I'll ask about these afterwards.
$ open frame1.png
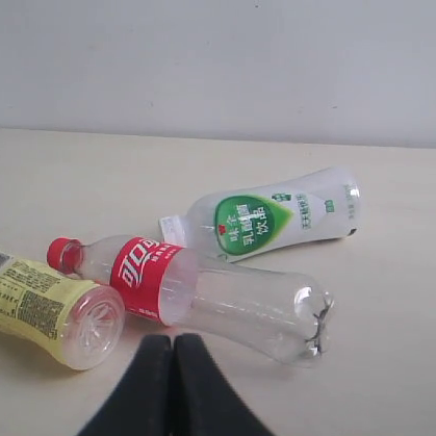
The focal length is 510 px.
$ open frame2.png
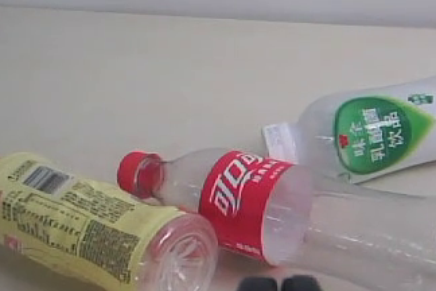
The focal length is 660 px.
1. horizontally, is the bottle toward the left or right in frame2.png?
left
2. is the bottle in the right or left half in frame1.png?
left
